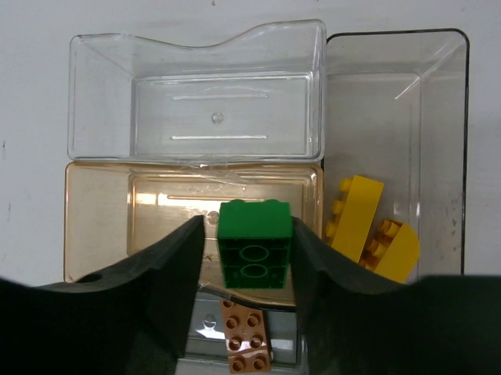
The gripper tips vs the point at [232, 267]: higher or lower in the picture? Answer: higher
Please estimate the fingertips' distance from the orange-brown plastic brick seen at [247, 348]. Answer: approx. 5.0 inches
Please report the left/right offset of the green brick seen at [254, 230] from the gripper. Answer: 0.2 inches right
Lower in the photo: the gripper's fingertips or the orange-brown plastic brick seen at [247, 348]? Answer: the orange-brown plastic brick seen at [247, 348]
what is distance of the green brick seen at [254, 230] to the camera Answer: approx. 5.1 inches
